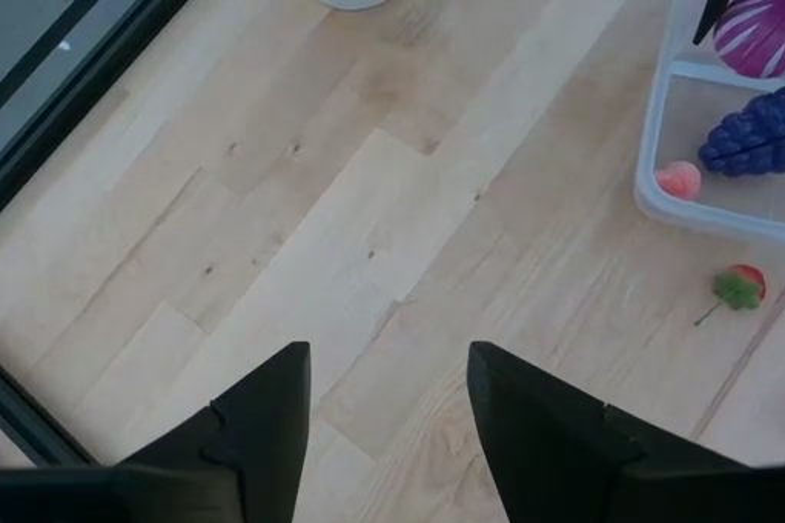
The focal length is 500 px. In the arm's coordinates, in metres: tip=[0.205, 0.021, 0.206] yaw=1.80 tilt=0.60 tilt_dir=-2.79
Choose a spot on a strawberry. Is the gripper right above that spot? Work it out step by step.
Strawberry: at (738, 283)
Where the gripper would land: (394, 393)
Gap right in the image ≈ 0.207 m
Gap up in the image ≈ 0.061 m
Image right, in the arm's axes = (cos(yaw), sin(yaw)) = (cos(1.80), sin(1.80)) = (-0.227, 0.974)
Image up, in the arm's axes = (-sin(yaw), cos(yaw)) = (-0.974, -0.227)
Move = gap right × image right + gap up × image up = 0.207 × (-0.227, 0.974) + 0.061 × (-0.974, -0.227) = (-0.106, 0.188) m
Goal = tip + move = (0.205, 0.021) + (-0.106, 0.188) = (0.099, 0.209) m
Length of the move = √((-0.106)² + 0.188²) = 0.216 m
Lined up (within 0.02 m)? 0.216 ≥ 0.02, so no
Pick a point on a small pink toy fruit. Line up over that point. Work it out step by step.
Small pink toy fruit: at (679, 177)
Where the gripper would land: (394, 393)
Gap right in the image ≈ 0.179 m
Gap up in the image ≈ 0.128 m
Image right, in the arm's axes = (cos(yaw), sin(yaw)) = (cos(1.80), sin(1.80)) = (-0.227, 0.974)
Image up, in the arm's axes = (-sin(yaw), cos(yaw)) = (-0.974, -0.227)
Move = gap right × image right + gap up × image up = 0.179 × (-0.227, 0.974) + 0.128 × (-0.974, -0.227) = (-0.165, 0.145) m
Goal = tip + move = (0.205, 0.021) + (-0.165, 0.145) = (0.040, 0.166) m
Length of the move = √((-0.165)² + 0.145²) = 0.220 m
Lined up before the move (within 0.02 m)? 0.220 ≥ 0.02, so no
